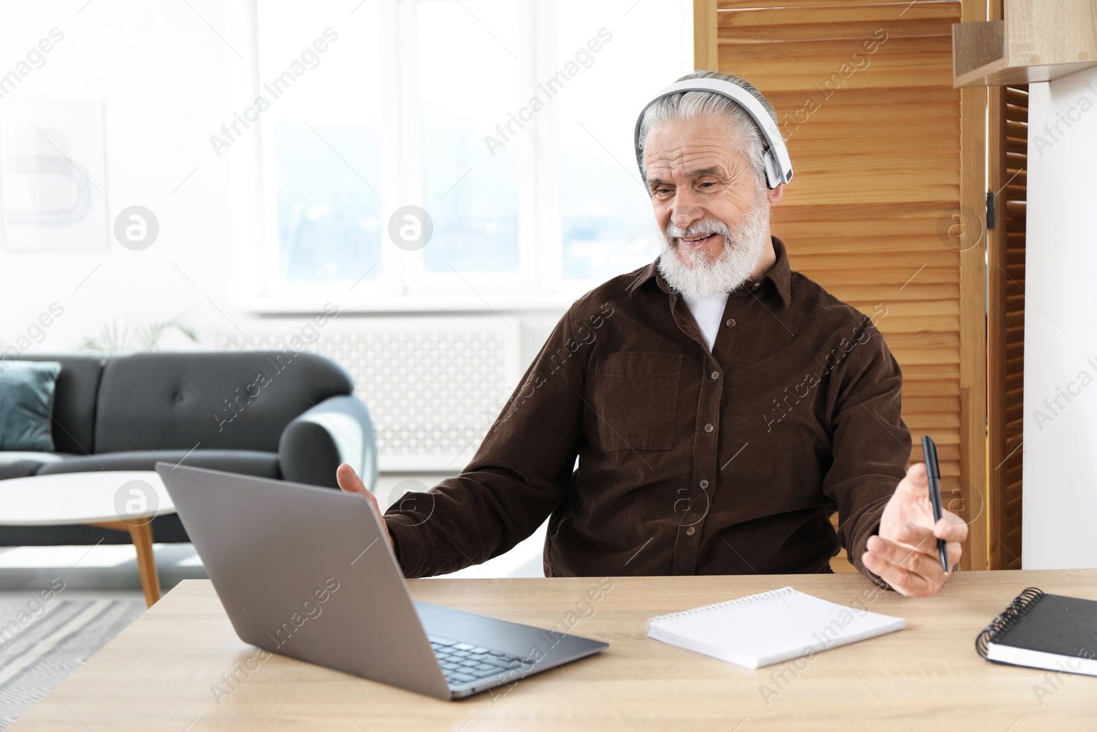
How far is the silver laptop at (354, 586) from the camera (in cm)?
85.4
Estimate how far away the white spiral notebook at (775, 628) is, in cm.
96.8
